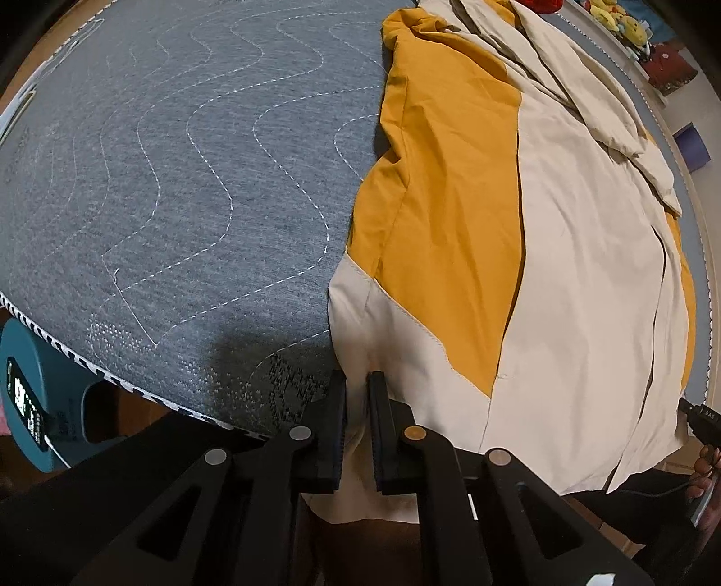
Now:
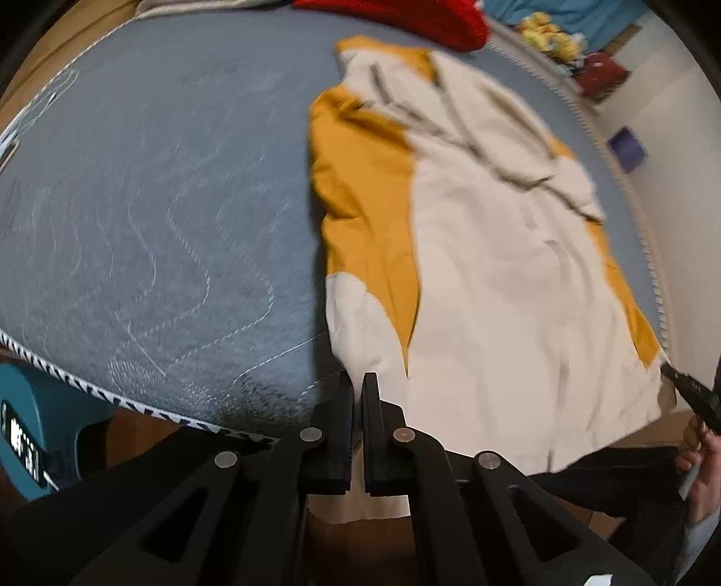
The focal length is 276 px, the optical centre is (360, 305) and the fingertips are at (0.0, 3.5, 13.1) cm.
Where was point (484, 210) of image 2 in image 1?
[595, 169]
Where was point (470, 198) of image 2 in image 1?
[580, 150]
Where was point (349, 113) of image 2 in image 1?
[433, 32]
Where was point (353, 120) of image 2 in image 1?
[439, 35]
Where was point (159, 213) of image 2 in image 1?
[176, 126]
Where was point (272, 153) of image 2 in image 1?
[334, 61]
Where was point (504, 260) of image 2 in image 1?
[612, 234]
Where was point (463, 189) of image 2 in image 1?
[573, 139]
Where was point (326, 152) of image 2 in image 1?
[403, 65]
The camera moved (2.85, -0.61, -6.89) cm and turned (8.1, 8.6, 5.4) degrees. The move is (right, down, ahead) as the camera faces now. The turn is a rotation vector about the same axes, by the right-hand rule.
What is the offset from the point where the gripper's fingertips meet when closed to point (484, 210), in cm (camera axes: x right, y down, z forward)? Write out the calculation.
Match in image 1: (595, 169)
Lens distortion: too large to triangulate
Depth by eye ≈ 27.0 cm
Right of the camera ≈ 13.8 cm
Down from the camera ≈ -10.6 cm
From the fingertips = (right, down, depth) - fingertips = (13.8, -10.6, 27.0) - (0.0, 3.5, 13.1) = (13.8, -14.1, 13.9) cm
Would closing now pinch that exact spot? no
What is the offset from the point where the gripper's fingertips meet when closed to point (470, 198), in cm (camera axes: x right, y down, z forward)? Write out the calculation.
Match in image 1: (580, 150)
Lens distortion: too large to triangulate
Depth by eye ≈ 27.0 cm
Right of the camera ≈ 12.2 cm
Down from the camera ≈ -11.8 cm
From the fingertips = (right, down, depth) - fingertips = (12.2, -11.8, 27.0) - (0.0, 3.5, 13.1) = (12.2, -15.3, 13.9) cm
Would closing now pinch that exact spot? no
